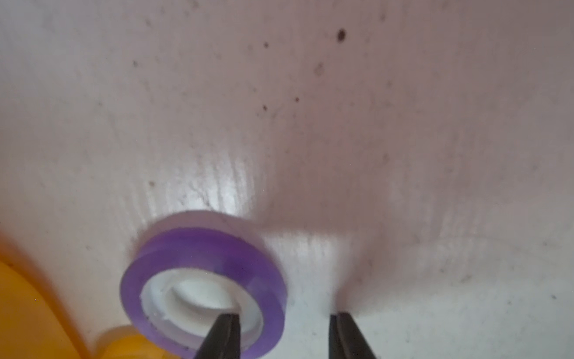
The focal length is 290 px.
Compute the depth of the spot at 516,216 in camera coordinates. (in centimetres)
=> around 7.6 centimetres
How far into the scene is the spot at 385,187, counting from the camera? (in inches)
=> around 3.0 inches
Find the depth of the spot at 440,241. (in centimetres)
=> around 8.3 centimetres
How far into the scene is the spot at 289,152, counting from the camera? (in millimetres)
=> around 74 millimetres
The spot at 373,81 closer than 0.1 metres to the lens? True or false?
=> true
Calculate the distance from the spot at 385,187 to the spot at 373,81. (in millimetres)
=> around 26 millimetres
